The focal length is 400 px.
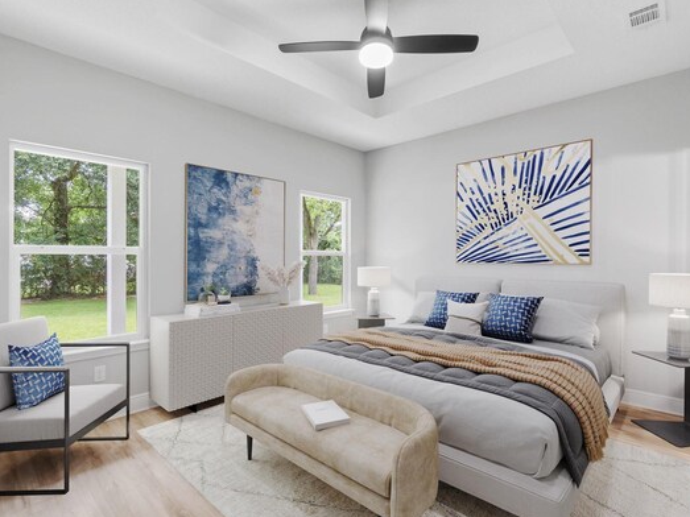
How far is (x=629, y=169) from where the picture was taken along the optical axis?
3.45 m

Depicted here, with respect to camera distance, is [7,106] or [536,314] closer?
[7,106]

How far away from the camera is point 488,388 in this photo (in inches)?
82.6

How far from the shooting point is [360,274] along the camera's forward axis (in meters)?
4.76

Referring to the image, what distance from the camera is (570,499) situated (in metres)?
1.78

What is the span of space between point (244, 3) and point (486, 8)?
1.66 m

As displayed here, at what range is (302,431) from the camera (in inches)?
81.8

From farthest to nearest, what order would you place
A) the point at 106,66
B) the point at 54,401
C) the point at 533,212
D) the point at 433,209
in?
the point at 433,209, the point at 533,212, the point at 106,66, the point at 54,401

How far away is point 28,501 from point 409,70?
404 cm

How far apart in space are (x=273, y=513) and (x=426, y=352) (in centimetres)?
129

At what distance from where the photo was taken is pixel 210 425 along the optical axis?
10.1ft

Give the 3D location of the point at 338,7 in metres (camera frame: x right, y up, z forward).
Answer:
(-0.04, 1.73, 2.75)

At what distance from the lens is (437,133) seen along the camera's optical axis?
474 centimetres

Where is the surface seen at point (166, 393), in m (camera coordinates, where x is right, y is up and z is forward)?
(-1.40, -1.06, 3.19)

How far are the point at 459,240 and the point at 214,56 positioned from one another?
304 centimetres

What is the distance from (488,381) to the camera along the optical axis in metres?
2.19

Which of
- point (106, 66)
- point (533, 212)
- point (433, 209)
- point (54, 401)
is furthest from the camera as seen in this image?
point (433, 209)

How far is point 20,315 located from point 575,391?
12.0 ft

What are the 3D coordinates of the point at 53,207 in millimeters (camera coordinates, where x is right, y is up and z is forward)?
(-2214, 386, 3077)

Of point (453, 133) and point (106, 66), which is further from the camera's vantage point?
point (453, 133)

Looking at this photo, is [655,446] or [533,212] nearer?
[655,446]

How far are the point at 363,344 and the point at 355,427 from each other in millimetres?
898

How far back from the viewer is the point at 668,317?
311 cm
